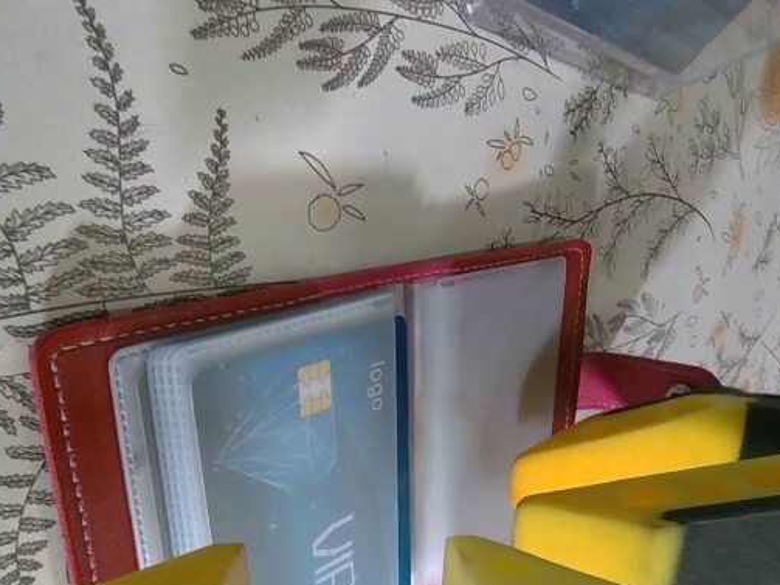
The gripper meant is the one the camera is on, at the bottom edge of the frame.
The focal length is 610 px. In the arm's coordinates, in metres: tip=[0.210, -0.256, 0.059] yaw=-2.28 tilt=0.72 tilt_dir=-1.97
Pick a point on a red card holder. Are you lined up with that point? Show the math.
Red card holder: at (70, 359)
Where the gripper would land if lowered vertically: (240, 494)
Offset right in the image ~ -0.026 m
Offset up in the image ~ 0.032 m
Image right, in the arm's axes = (cos(yaw), sin(yaw)) = (cos(-2.28), sin(-2.28)) = (-0.651, -0.759)
Image up, in the arm's axes = (-sin(yaw), cos(yaw)) = (0.759, -0.651)
Move = offset right * image right + offset up * image up = -0.026 * (-0.651, -0.759) + 0.032 * (0.759, -0.651) = (0.041, -0.001) m
New position = tip + move = (0.210, -0.256) + (0.041, -0.001) = (0.251, -0.257) m
Length of the move = sqrt(0.041**2 + (-0.001)**2) = 0.041 m
Lined up (within 0.02 m)? 0.041 >= 0.02, so no
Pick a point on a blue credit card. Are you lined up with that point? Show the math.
Blue credit card: at (301, 421)
Where the gripper would land if lowered vertically: (240, 494)
Offset right in the image ~ 0.015 m
Offset up in the image ~ 0.012 m
Image right, in the arm's axes = (cos(yaw), sin(yaw)) = (cos(-2.28), sin(-2.28)) = (-0.651, -0.759)
Image up, in the arm's axes = (-sin(yaw), cos(yaw)) = (0.759, -0.651)
Move = offset right * image right + offset up * image up = 0.015 * (-0.651, -0.759) + 0.012 * (0.759, -0.651) = (-0.001, -0.019) m
New position = tip + move = (0.210, -0.256) + (-0.001, -0.019) = (0.209, -0.275) m
Length of the move = sqrt((-0.001)**2 + (-0.019)**2) = 0.019 m
Lined up (within 0.02 m)? 0.019 < 0.02, so yes
